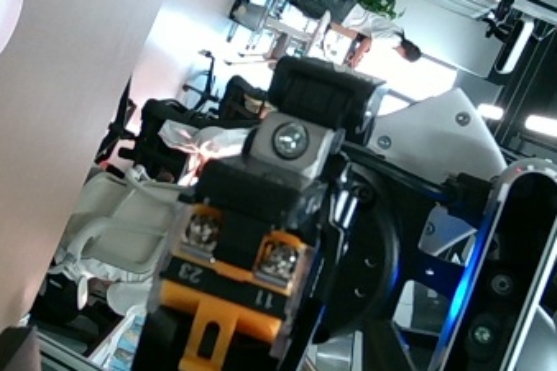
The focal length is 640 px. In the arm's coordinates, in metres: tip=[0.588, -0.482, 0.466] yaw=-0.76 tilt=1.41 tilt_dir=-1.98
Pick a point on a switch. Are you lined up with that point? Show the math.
Switch: at (230, 327)
Spot straight below the gripper: (203, 344)
Offset right in the image ≈ 0.010 m
Offset up in the image ≈ 0.049 m
Image right, in the arm's axes = (cos(yaw), sin(yaw)) = (cos(-0.76), sin(-0.76)) = (0.725, -0.689)
Image up, in the arm's axes = (-sin(yaw), cos(yaw)) = (0.689, 0.725)
Move = offset right × image right + offset up × image up = 0.010 × (0.725, -0.689) + 0.049 × (0.689, 0.725) = (0.041, 0.029) m
Goal = tip + move = (0.588, -0.482) + (0.041, 0.029) = (0.629, -0.453) m
Length of the move = √(0.041² + 0.029²) = 0.050 m
Lined up (within 0.02 m)? 0.050 ≥ 0.02, so no
